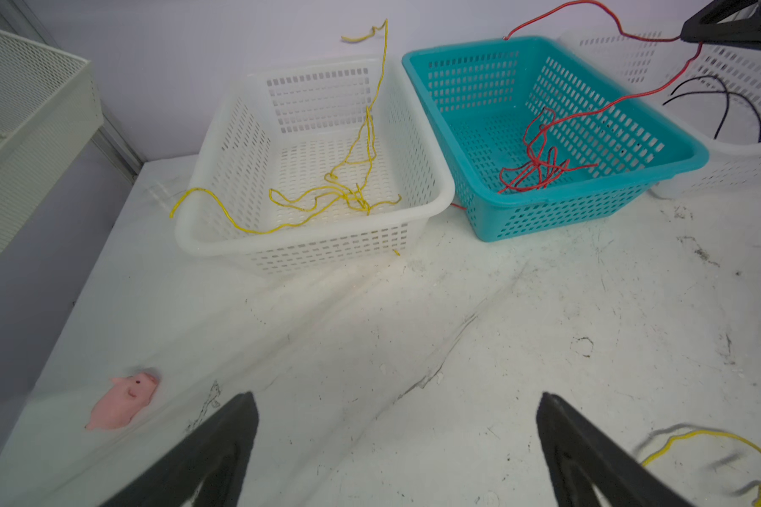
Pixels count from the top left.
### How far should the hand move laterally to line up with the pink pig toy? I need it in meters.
0.241 meters to the left.

